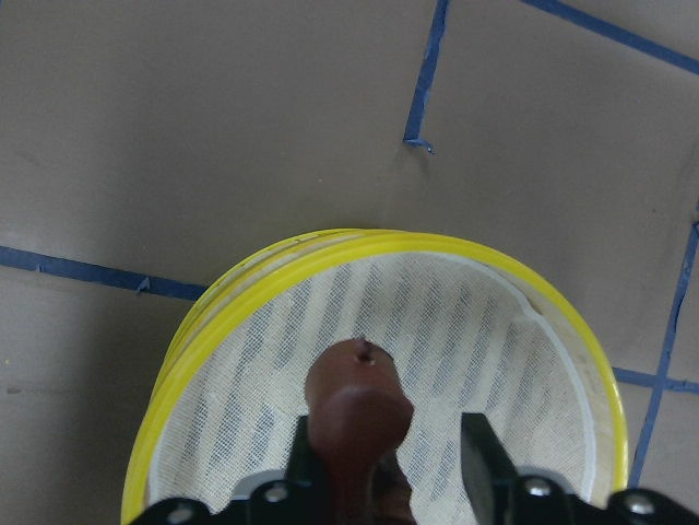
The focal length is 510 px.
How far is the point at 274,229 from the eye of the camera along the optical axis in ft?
1.02

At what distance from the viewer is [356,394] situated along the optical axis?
132mm

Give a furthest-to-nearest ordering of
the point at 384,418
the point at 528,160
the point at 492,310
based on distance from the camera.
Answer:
the point at 528,160 → the point at 492,310 → the point at 384,418

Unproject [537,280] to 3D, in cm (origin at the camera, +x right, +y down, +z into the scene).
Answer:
(8.8, 0.8, 24.2)

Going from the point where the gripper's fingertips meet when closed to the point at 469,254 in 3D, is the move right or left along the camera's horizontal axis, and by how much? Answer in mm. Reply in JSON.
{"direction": "right", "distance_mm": 42}

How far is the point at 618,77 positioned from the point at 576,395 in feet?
0.78

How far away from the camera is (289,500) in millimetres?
112

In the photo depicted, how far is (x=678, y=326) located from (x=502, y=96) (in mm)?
228

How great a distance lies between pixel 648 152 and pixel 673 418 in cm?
20.9

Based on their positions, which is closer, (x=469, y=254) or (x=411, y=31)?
(x=469, y=254)

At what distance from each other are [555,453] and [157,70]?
0.31 metres

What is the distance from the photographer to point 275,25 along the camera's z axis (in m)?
0.30

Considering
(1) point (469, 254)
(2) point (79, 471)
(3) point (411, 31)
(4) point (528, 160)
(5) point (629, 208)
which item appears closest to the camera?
(1) point (469, 254)

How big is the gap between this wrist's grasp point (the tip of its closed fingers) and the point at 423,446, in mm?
130

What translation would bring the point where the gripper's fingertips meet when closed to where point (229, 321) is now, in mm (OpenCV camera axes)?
(-61, -35, 43)

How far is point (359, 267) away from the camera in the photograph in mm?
269

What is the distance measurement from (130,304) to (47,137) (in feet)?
0.34

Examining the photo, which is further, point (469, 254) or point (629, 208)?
point (629, 208)

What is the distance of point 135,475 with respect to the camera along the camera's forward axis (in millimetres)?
206

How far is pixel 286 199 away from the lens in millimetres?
312

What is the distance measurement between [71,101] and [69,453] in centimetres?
20.0

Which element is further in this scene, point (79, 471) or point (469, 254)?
point (79, 471)

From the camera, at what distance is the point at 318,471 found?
5.00 inches

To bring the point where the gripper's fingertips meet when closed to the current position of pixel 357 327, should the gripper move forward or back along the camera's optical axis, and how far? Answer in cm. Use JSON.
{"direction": "forward", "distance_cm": 11.5}

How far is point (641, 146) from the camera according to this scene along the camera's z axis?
0.37 metres

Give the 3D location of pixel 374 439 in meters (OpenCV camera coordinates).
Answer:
(0.006, 0.046, 0.134)

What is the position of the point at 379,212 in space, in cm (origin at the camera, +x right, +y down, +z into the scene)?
(1.7, -3.3, 32.7)
